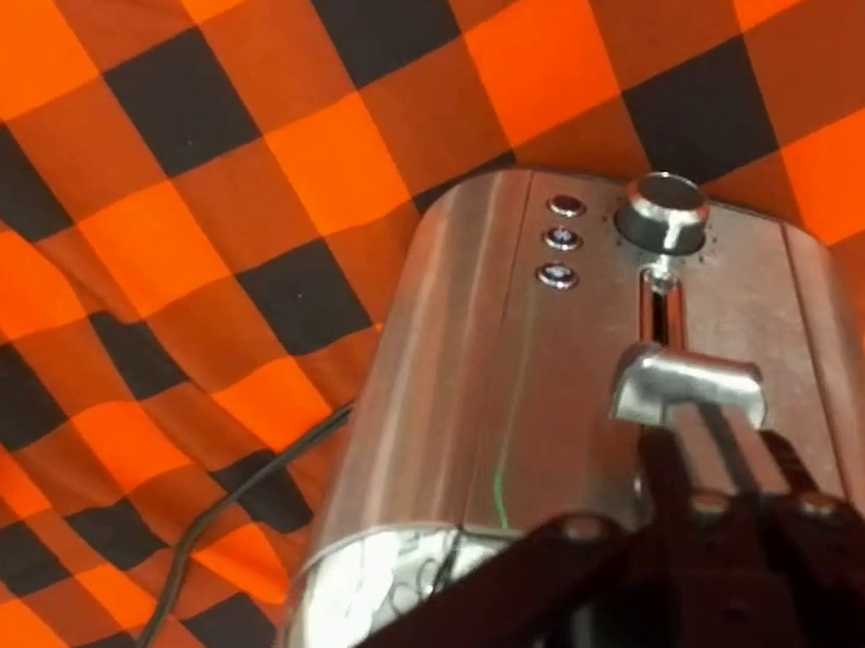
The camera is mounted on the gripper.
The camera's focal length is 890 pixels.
What's the range from the camera to the round knob at column 664, row 213, in centimetres? Round it. Write numbers in words. -> twenty-five centimetres
How much distance lies between the round knob at column 664, row 213 and the lever at column 687, row 377, point to point, in centimetres? Round it. Write numbers in words. -> eight centimetres
Check whether the round knob at column 664, row 213 measures more than 4 centimetres from side to side. Write 1 for yes and 0 for no. -> 0
